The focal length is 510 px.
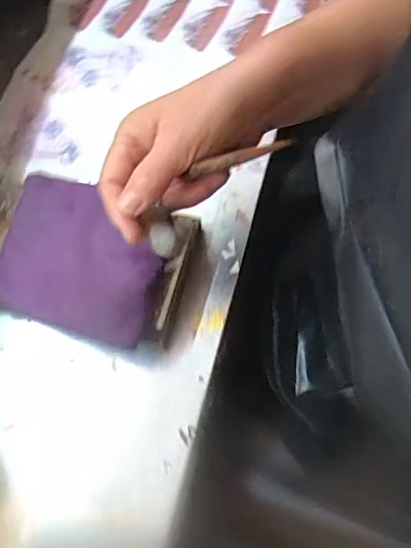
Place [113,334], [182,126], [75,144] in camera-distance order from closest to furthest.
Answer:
[182,126] → [113,334] → [75,144]

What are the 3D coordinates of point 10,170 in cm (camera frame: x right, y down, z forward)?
(-18.4, -10.0, 49.4)

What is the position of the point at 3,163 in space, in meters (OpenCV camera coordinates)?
(-0.192, -0.107, 0.496)

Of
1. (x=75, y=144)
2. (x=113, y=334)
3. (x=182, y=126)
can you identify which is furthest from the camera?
(x=75, y=144)

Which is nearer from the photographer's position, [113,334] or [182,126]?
[182,126]

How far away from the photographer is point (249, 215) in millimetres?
467

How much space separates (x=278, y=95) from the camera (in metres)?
0.35

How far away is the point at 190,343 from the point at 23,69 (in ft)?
1.10

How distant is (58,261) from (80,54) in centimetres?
25.5

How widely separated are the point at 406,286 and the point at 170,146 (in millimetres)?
162

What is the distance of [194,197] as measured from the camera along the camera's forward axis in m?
0.35

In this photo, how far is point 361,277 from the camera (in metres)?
0.32

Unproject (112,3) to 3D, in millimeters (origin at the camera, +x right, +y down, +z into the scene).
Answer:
(-102, -300, 565)

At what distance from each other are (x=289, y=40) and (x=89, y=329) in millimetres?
256

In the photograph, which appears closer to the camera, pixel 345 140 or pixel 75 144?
pixel 345 140

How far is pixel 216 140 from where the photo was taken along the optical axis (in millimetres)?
319

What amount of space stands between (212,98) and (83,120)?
0.23 meters

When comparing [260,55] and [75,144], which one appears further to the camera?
[75,144]

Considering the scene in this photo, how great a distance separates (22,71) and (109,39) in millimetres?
96

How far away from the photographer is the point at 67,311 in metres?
0.40

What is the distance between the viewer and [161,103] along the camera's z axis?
33.0 centimetres

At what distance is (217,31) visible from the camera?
1.736ft

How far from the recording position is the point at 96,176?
49.3 centimetres
